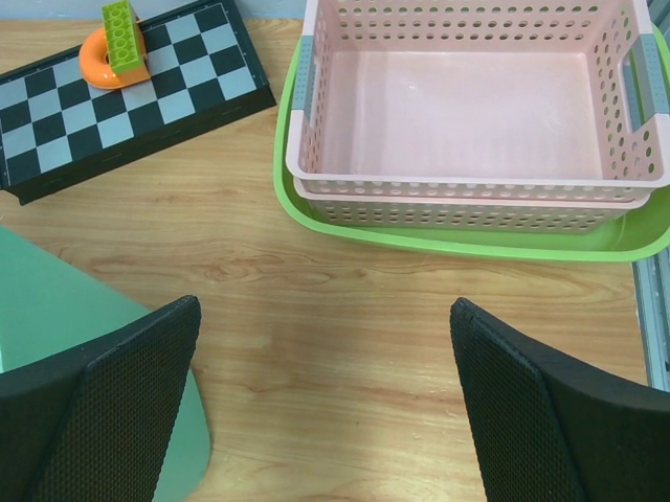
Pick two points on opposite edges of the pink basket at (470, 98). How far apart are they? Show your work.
Physical size: about 29.6 cm
Opposite edges: (293, 100), (667, 100)
Size in pixels = 667 - 293 = 374 px
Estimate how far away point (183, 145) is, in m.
0.52
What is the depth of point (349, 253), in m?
0.46
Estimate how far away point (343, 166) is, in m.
0.45
